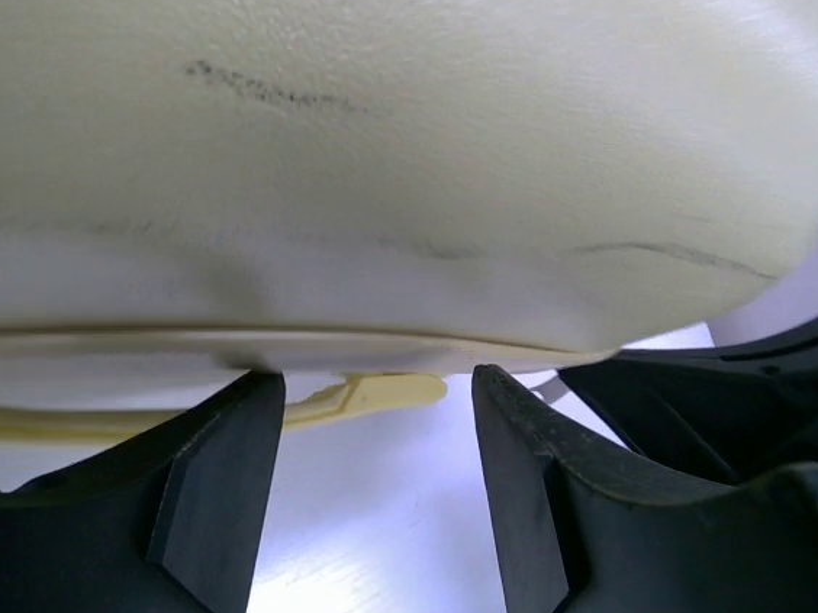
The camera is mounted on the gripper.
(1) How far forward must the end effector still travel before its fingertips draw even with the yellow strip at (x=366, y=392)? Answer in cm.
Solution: Around 2.2 centimetres to go.
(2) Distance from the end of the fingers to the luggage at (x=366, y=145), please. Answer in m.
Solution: Looks like 0.081 metres.
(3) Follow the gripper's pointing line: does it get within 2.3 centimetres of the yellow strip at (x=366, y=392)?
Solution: No.
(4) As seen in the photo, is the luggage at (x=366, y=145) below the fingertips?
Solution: No.
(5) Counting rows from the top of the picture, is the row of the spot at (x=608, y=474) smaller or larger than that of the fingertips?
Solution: The row number is larger for the spot at (x=608, y=474).
